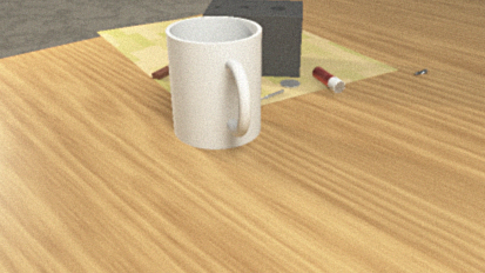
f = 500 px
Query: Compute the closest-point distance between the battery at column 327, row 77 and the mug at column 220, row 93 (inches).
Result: 4.2 inches.
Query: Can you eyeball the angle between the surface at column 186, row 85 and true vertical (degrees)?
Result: 0°.
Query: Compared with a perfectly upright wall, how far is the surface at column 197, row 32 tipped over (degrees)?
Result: 0°.
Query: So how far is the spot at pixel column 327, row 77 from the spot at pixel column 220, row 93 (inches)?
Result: 7.3 inches.
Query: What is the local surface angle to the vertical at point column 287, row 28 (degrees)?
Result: 0°.
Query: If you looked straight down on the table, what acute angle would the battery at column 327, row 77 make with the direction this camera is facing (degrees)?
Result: 22°.
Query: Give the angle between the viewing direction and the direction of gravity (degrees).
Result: 62°.
